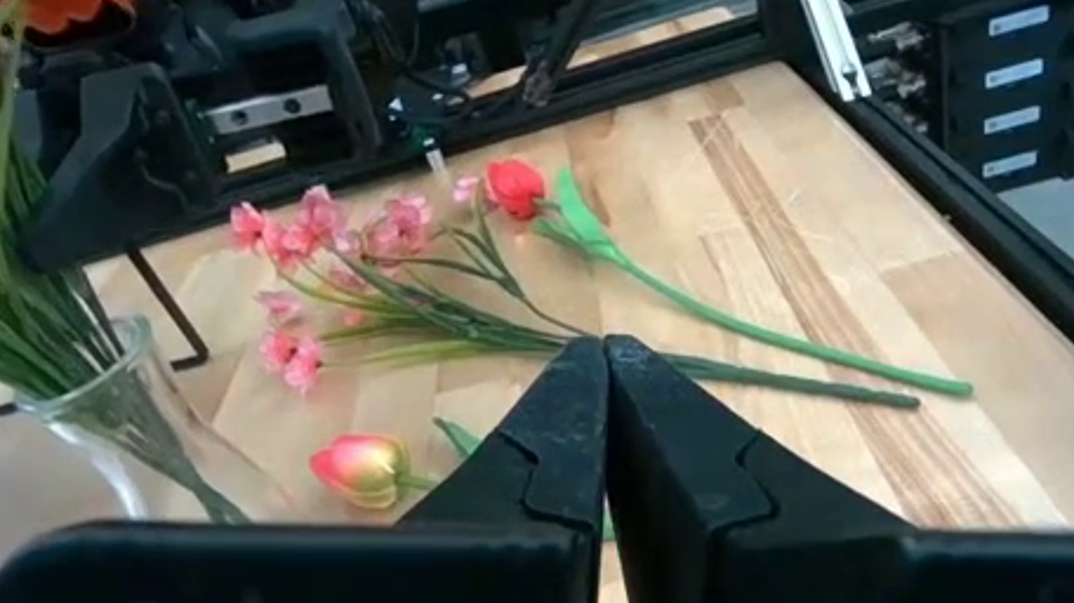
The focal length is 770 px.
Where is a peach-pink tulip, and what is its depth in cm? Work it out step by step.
Location: (361, 467)
Edges: (351, 502), (360, 434)
Apparent size = sqrt((360 - 351)**2 + (502 - 434)**2) = 69 px
Real size ~ 3.0 cm
Depth = focal length * real size / apparent size = 770 * 3.0 / 69 = 33.5 cm
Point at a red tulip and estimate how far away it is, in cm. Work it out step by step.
Location: (514, 187)
Edges: (486, 189), (545, 189)
Apparent size = 545 - 486 = 59 px
Real size ~ 4.1 cm
Depth = focal length * real size / apparent size = 770 * 4.1 / 59 = 53.5 cm
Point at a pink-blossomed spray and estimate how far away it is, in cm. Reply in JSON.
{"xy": [316, 220], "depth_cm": 47.5}
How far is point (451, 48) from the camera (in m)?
0.929
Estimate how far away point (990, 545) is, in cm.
3.5
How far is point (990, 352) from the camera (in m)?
0.322
